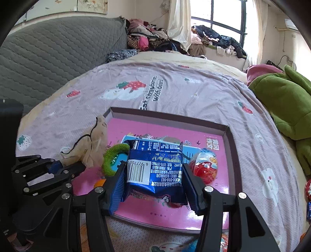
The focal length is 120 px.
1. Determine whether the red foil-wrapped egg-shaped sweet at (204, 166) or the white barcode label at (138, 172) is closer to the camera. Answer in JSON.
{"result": "white barcode label"}
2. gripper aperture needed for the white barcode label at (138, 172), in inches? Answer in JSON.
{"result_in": 0.8}
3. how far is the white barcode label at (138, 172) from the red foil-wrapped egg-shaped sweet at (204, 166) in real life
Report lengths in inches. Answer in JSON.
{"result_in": 4.0}
